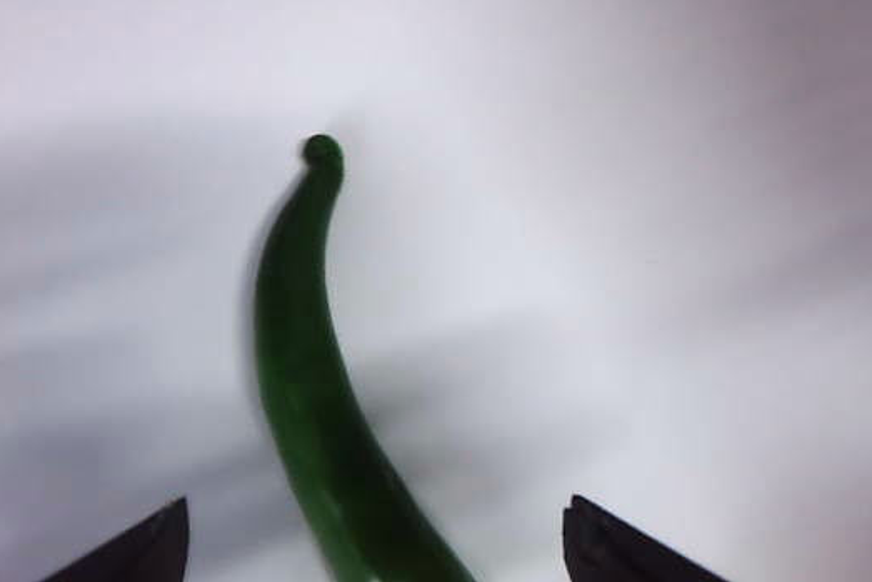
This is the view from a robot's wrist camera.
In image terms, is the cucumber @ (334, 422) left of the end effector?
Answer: yes
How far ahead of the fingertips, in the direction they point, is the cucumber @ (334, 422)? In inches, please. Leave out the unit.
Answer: 1.9
